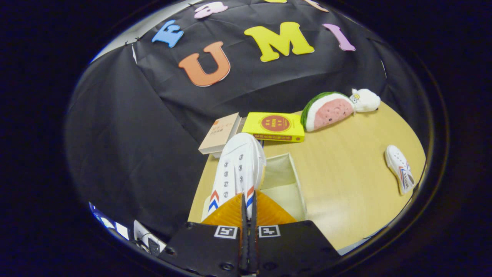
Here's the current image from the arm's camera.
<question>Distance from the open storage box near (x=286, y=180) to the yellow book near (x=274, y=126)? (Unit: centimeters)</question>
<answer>27.1</answer>
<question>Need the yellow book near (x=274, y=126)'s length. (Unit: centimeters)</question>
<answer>26.0</answer>
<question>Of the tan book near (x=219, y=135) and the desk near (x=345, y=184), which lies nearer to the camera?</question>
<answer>desk</answer>
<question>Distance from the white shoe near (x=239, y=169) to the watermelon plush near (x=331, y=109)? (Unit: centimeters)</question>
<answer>49.6</answer>
